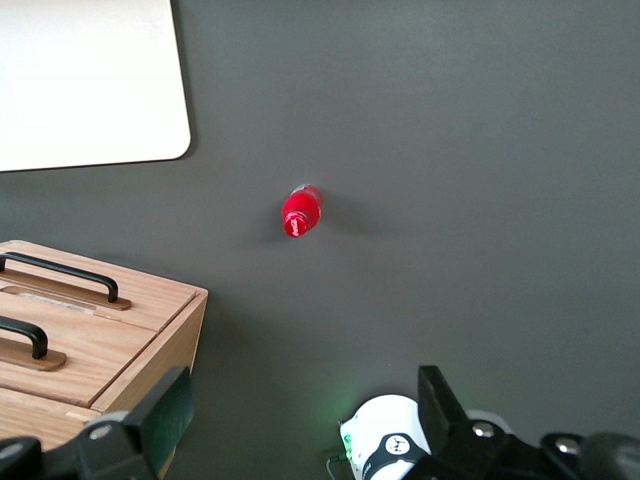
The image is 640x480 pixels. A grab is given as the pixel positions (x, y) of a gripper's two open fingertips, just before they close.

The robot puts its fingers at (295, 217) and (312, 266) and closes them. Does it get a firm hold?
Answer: No

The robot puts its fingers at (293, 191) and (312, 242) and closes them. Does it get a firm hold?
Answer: Yes

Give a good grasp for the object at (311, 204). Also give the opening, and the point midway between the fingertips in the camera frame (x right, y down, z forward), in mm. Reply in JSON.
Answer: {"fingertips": [[290, 193], [310, 242]], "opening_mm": 71, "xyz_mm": [-31, -30, 511]}

